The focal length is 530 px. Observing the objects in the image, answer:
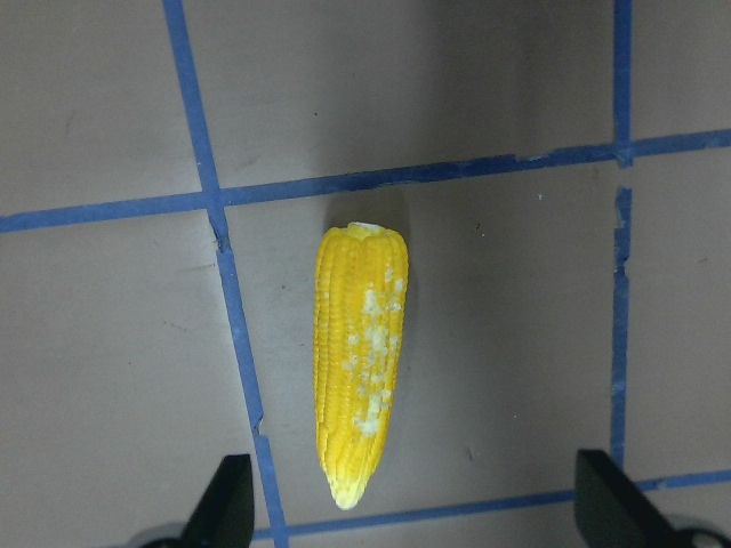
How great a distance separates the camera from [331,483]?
0.922ft

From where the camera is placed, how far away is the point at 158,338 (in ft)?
0.969

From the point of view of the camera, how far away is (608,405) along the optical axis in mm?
320

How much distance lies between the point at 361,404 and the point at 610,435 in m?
0.169

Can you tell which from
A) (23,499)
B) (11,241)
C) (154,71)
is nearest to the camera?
(154,71)

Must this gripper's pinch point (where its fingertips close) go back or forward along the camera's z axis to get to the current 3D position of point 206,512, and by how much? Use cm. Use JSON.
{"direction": "back", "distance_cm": 4.5}

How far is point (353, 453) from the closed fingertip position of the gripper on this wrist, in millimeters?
117

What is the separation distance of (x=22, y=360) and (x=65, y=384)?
27 millimetres

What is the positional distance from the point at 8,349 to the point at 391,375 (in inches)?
8.43

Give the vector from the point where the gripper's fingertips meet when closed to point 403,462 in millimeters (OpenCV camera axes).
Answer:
(9, 59, 165)

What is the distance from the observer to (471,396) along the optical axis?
1.034ft

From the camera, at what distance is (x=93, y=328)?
292 mm

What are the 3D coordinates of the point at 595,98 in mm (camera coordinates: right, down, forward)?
(114, -88, 266)

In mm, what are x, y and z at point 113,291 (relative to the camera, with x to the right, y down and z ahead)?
(-139, 10, 286)

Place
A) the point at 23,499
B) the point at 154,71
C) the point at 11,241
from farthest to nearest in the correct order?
the point at 23,499, the point at 11,241, the point at 154,71

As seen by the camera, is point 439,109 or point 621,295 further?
point 621,295

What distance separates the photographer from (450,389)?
1.026 ft

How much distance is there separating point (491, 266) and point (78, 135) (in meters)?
0.224

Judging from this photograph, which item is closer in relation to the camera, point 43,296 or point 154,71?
point 154,71

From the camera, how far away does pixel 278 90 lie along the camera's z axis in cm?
26.0

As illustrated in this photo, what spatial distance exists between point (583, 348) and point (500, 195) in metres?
0.105

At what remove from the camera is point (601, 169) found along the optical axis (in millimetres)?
277

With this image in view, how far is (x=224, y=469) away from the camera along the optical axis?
0.448 ft

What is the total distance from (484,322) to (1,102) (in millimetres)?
273

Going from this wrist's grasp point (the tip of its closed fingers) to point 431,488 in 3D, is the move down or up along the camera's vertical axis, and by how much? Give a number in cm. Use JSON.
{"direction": "down", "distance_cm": 7.7}

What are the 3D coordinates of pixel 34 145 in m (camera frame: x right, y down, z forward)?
(-0.167, -0.064, 0.262)
